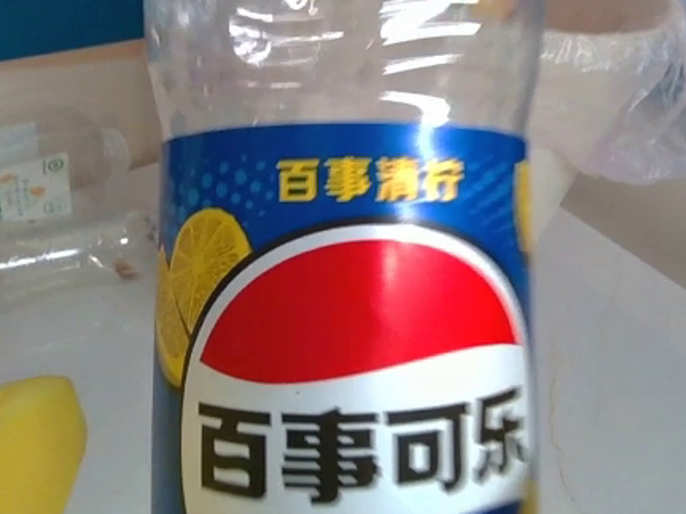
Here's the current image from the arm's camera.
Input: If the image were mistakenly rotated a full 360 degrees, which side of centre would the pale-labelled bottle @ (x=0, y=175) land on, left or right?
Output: Left
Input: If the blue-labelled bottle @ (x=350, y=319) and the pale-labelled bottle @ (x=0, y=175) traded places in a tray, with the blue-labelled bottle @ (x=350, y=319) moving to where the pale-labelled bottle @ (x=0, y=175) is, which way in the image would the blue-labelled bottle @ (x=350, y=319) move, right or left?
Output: Left
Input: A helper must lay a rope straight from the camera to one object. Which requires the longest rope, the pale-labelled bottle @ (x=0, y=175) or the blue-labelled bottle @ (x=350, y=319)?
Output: The pale-labelled bottle
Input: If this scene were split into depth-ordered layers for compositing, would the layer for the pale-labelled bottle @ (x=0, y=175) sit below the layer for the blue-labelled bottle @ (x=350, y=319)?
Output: Yes
